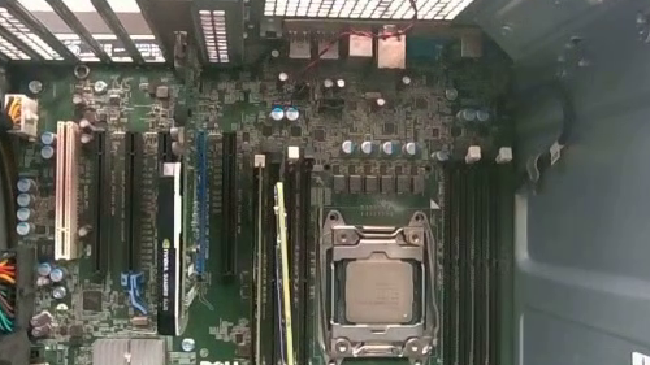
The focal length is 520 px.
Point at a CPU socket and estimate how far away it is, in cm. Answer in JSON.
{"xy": [378, 309], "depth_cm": 32.7}
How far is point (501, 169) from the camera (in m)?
0.34
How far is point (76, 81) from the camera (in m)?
0.33
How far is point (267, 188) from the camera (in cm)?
32.9
